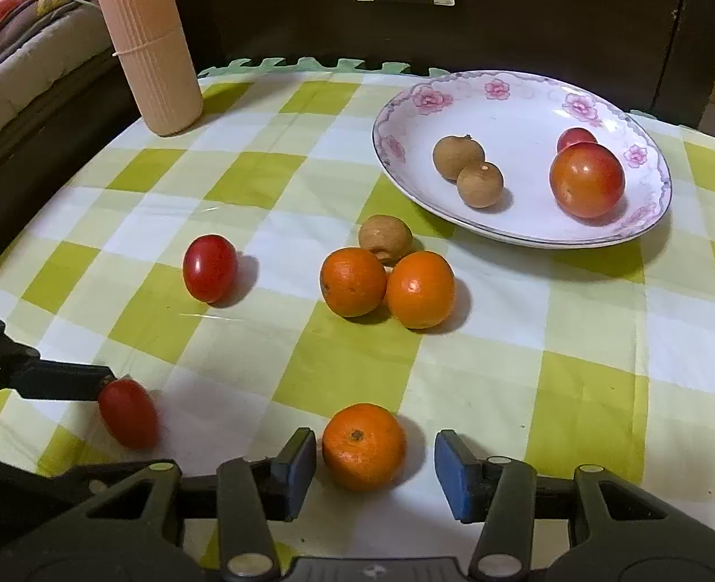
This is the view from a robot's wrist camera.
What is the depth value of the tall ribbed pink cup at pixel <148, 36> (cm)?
Somewhere near 26.4 cm.
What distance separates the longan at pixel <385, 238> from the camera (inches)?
It's about 8.3 in away.
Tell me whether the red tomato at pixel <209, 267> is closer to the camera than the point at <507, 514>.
no
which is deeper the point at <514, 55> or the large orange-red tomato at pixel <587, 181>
The point at <514, 55> sits farther back.
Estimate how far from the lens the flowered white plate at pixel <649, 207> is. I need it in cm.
It's roughly 19.3 cm from the lens.
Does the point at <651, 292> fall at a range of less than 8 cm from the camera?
no
